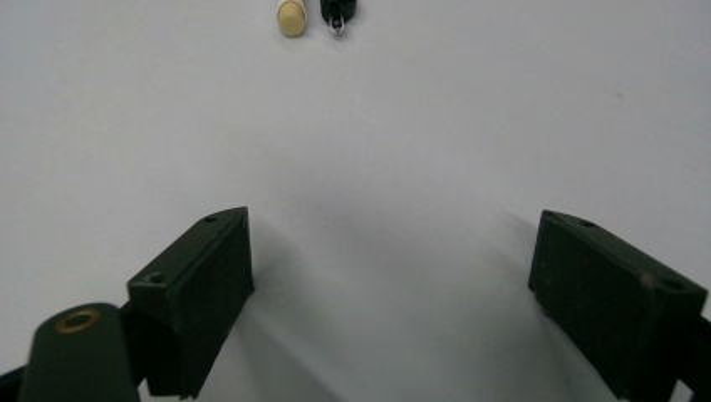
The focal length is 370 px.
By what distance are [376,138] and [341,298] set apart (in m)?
0.057

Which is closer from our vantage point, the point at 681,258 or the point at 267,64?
the point at 681,258

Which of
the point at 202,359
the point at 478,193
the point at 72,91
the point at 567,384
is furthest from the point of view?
the point at 72,91

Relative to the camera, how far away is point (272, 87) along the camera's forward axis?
13.9cm

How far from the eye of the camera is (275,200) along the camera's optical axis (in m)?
0.116

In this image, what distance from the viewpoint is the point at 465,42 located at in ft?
0.501

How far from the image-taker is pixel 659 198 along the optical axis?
11.7cm

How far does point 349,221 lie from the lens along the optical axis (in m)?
0.112

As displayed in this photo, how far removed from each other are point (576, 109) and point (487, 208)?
5.8cm

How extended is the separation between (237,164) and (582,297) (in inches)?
4.07

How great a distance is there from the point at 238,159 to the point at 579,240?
10.1 centimetres

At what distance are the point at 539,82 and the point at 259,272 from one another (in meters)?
0.125

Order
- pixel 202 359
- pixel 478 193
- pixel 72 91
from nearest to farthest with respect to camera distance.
pixel 202 359 < pixel 478 193 < pixel 72 91

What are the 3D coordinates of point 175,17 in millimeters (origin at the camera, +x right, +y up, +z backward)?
(-79, 81, -160)

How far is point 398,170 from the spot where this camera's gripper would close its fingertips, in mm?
20

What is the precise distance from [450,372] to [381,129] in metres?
0.080

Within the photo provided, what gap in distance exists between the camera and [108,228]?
0.363 feet

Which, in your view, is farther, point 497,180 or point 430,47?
point 430,47

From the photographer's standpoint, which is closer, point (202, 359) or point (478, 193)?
point (202, 359)

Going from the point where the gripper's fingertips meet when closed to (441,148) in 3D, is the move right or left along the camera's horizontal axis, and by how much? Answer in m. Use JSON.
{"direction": "right", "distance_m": 0.021}

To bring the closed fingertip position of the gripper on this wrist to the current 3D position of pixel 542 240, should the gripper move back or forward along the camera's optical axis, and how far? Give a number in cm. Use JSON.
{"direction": "back", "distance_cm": 3.0}

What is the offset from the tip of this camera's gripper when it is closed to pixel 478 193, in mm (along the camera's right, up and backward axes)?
(31, 9, -5)

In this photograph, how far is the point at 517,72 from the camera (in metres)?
0.144

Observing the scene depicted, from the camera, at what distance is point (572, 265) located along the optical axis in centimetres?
7.3

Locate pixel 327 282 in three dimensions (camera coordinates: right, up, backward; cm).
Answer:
(-0.8, -2.3, -10.3)

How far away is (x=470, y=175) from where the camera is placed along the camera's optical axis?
0.121 metres

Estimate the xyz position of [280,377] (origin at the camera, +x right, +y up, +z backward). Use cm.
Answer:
(-1.9, -4.5, -9.1)
